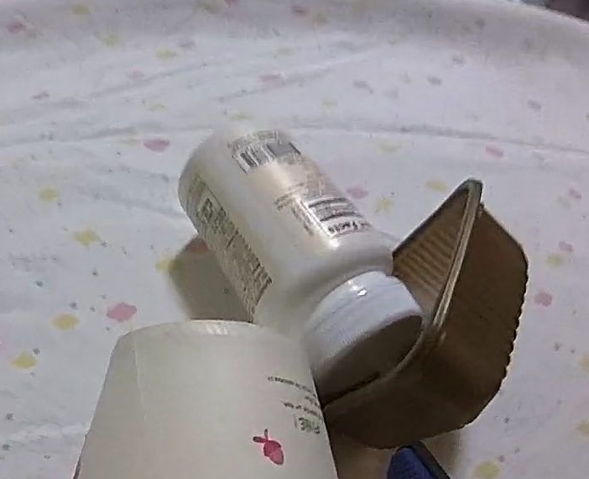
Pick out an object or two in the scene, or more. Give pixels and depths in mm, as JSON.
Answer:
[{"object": "brown foil tray", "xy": [455, 329], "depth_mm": 108}, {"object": "flowered tablecloth", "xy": [27, 228], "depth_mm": 187}, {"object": "white plastic bottle", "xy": [287, 237], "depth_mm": 143}]

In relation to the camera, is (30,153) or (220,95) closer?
(30,153)

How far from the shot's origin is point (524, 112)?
0.288 m

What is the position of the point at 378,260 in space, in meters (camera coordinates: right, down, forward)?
(0.024, 0.005, 0.143)

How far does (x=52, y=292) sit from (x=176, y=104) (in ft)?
0.380

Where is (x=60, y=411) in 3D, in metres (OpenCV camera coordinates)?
(-0.073, 0.054, 0.144)

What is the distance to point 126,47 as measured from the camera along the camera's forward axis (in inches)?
10.52

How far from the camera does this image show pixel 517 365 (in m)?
0.180

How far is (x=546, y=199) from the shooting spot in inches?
9.53

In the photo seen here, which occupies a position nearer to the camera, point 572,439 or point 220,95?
point 572,439

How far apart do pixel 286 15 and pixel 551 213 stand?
0.185 m

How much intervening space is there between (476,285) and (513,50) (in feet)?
0.908

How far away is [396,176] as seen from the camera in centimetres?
23.2

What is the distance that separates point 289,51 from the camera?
0.281 m

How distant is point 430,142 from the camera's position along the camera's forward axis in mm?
251

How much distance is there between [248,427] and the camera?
0.098 meters

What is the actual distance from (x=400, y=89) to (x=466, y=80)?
53mm

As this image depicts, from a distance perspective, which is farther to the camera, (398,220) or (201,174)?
(398,220)
